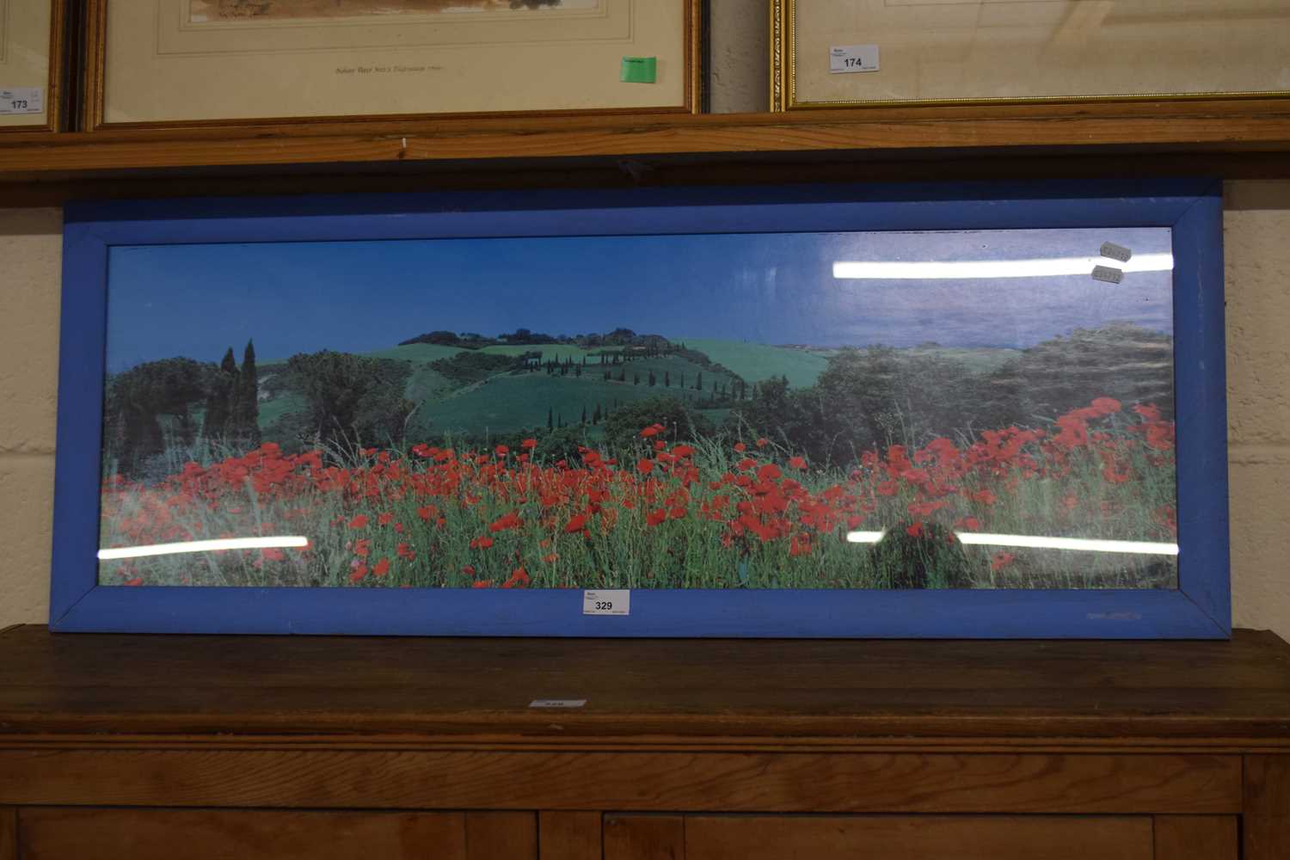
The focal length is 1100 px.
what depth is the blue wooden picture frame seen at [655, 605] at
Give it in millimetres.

958 millimetres

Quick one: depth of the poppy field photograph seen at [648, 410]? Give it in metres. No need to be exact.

0.98 metres

